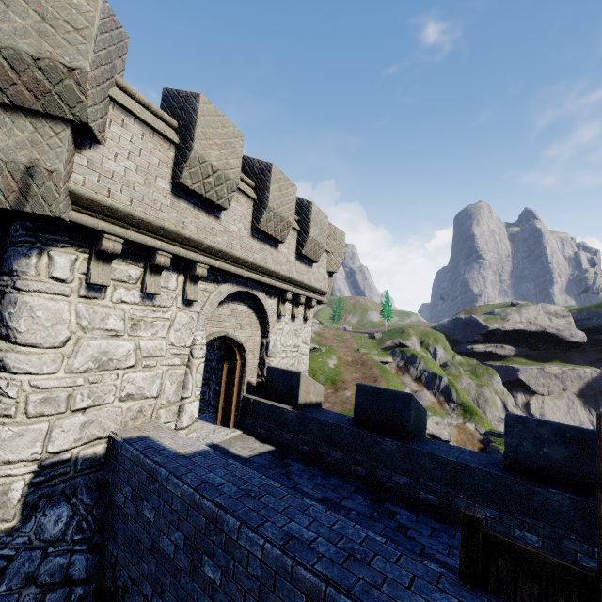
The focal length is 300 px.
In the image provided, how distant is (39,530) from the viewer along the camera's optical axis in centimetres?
445

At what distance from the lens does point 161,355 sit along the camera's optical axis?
638cm

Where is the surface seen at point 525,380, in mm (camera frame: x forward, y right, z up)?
(60469, 45068, -15968)

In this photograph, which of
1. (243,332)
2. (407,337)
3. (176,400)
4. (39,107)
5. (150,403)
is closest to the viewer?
(39,107)

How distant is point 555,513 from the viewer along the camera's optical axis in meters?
4.66

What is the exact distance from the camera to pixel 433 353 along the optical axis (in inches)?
2596

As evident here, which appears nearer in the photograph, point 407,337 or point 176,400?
point 176,400

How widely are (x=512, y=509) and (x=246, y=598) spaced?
4480mm

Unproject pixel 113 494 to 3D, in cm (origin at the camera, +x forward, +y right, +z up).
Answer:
(507, -316, -326)

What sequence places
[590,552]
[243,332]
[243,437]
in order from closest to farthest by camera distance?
[590,552]
[243,437]
[243,332]

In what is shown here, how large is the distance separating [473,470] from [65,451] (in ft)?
22.8

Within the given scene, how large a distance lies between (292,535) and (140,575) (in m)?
2.84

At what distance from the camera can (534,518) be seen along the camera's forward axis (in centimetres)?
479

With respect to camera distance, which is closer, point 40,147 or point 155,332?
point 40,147

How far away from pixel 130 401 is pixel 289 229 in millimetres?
5993

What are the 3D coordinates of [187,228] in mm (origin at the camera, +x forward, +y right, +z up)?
(6262, -2358, 1517)

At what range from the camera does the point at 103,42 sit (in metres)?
4.34

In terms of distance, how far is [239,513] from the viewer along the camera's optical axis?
3.46 metres

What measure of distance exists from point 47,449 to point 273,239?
261 inches

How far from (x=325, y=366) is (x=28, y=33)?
160ft

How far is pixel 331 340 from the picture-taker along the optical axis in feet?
225

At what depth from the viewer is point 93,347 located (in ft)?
17.0

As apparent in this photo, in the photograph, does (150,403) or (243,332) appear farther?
(243,332)
